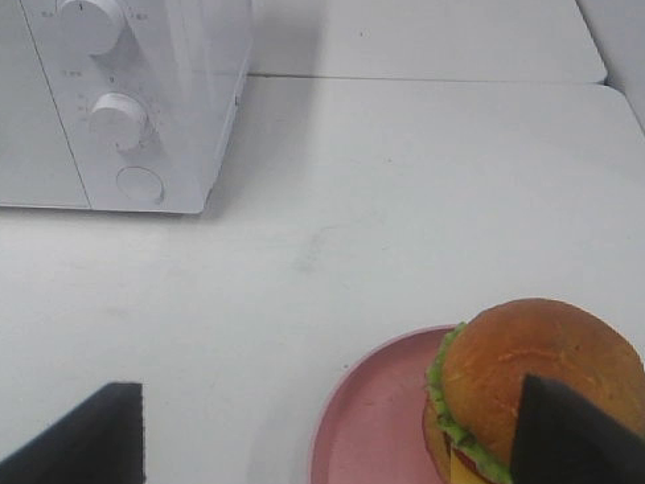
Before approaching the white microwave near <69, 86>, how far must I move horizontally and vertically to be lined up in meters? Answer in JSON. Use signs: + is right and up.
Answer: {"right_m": -0.173, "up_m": 0.018}
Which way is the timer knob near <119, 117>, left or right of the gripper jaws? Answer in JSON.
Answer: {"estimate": "left"}
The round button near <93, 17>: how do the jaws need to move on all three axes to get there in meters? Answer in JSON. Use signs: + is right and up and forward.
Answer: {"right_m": -0.138, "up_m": 0.063, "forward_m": 0.336}
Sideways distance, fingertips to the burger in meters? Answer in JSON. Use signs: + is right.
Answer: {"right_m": 0.114}
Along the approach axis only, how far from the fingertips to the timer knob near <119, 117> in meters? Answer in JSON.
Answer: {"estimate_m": 0.363}
